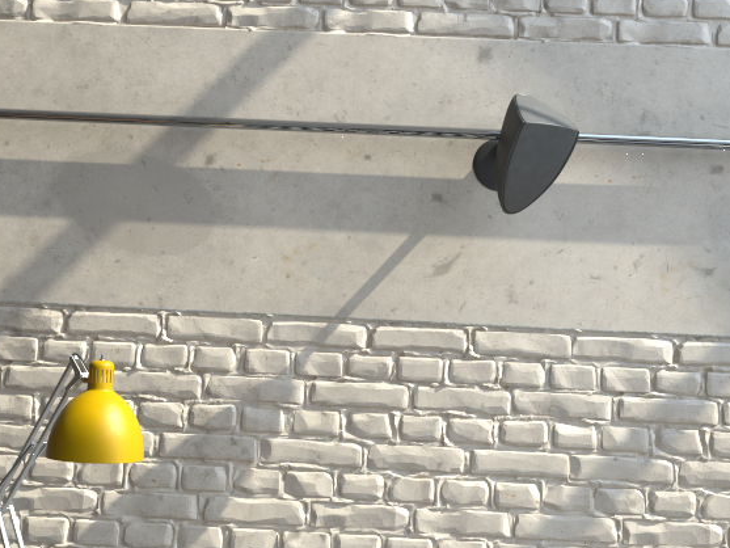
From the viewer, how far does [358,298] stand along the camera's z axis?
10.2 feet

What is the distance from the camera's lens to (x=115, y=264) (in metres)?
3.11

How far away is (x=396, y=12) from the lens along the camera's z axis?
315cm

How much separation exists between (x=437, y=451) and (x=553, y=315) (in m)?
0.47

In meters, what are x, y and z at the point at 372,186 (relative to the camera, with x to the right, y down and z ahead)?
(0.02, -0.24, 3.13)

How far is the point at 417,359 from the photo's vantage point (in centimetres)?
310

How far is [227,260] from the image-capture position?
3.11 m

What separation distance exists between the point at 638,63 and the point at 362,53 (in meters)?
0.75

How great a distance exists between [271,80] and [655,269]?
1.15 meters

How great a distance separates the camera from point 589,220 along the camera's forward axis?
10.3ft

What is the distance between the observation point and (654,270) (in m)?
3.12

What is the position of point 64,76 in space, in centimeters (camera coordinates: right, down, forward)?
(-83, -54, 314)

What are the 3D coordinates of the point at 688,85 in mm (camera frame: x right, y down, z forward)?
(877, -510, 3147)

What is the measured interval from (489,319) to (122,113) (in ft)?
3.70

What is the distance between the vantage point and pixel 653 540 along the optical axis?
3085mm

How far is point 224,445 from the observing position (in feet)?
10.1

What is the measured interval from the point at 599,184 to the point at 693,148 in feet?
0.89

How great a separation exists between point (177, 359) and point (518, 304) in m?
0.92
